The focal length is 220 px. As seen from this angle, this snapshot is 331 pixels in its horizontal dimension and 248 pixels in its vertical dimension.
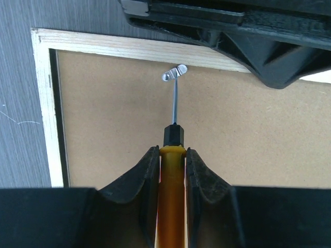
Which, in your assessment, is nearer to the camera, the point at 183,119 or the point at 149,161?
the point at 149,161

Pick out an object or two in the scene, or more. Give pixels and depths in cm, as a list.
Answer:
- yellow-handled screwdriver [172,181]: 12.5 cm

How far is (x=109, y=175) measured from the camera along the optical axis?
23.3 centimetres

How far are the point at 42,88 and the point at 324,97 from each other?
9.13 inches

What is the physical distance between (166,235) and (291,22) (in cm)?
10.6

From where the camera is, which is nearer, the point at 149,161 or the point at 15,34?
the point at 149,161

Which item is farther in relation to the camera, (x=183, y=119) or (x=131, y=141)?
(x=131, y=141)

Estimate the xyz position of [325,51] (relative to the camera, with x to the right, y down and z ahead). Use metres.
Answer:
(0.076, -0.035, 0.103)

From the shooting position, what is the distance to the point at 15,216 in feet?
0.106

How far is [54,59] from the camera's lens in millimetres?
198

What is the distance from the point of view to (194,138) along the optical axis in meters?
0.196

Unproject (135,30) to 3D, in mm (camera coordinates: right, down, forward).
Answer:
(-25, -77, 185)

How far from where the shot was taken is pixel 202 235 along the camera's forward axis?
6.2 cm

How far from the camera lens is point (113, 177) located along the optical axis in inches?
9.18

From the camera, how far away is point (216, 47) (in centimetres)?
10.8

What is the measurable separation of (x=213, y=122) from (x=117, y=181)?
4.60 inches

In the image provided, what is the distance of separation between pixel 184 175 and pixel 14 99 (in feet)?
0.690

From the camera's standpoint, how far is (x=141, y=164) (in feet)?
0.356
